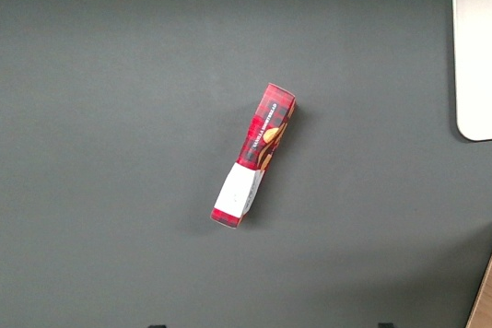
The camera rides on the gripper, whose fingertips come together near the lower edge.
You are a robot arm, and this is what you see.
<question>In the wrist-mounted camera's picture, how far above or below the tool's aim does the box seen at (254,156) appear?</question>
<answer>up: 7.3 cm</answer>
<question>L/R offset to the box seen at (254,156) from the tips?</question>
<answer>left: 4.4 cm</answer>
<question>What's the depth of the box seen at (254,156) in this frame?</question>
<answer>49.7 cm</answer>
